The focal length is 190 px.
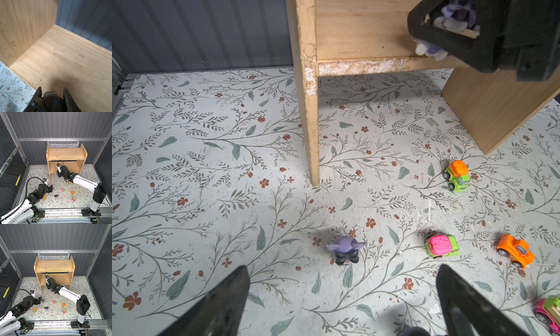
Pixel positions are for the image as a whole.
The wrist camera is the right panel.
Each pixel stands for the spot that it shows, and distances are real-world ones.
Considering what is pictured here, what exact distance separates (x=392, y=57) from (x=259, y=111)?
1.115 ft

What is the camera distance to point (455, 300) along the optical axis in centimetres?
7.7

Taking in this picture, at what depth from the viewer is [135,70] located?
49.4 centimetres

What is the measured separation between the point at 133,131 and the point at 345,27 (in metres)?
0.450

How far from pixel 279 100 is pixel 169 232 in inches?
12.26

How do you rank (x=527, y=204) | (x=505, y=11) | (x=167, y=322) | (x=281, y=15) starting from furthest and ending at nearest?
(x=281, y=15)
(x=527, y=204)
(x=167, y=322)
(x=505, y=11)

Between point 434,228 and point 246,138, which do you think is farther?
point 246,138

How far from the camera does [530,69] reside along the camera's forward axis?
3.81 inches

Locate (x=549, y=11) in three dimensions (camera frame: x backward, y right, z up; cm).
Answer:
(-8.3, 9.8, 6.7)

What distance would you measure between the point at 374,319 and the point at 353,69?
28.7 centimetres

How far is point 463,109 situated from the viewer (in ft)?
1.453

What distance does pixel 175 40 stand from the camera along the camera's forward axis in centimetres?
46.2

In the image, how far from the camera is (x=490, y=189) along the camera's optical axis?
364 mm

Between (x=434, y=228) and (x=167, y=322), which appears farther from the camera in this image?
(x=434, y=228)

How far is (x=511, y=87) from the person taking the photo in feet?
1.105

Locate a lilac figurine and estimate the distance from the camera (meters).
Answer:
[345, 253], 0.239 meters

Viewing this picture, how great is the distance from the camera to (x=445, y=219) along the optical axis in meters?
0.327

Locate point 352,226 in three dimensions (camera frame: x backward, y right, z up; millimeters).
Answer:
(-311, 28, -91)
